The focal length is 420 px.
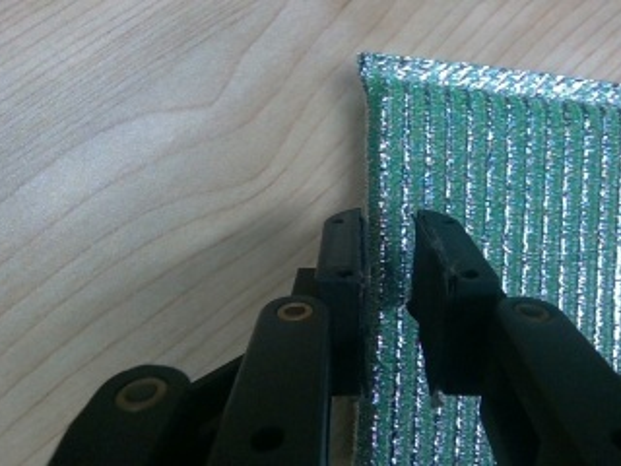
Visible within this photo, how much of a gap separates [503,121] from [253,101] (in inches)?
2.84

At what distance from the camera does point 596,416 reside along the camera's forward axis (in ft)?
0.157

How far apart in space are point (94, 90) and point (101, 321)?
6.5 cm

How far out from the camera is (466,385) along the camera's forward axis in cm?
7.8

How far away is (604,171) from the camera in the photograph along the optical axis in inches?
4.50

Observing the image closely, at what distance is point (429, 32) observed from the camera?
0.429 feet

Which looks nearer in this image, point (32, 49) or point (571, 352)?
point (571, 352)

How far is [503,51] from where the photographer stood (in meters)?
0.132

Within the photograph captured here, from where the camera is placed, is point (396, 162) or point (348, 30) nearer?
point (396, 162)

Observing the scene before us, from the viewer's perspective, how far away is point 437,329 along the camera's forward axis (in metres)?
0.079

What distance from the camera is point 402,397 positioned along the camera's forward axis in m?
0.103

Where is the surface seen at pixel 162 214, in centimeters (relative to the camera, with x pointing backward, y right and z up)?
(-12.6, -4.2, 0.5)

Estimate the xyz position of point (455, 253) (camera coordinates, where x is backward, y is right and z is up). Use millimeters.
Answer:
(-81, 29, -4)

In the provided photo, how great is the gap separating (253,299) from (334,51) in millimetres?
79

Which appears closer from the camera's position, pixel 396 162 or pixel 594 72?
pixel 396 162

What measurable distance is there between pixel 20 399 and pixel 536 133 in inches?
6.34

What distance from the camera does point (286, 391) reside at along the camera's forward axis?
0.056m

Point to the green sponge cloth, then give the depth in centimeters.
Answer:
[509, 224], 11.2 centimeters
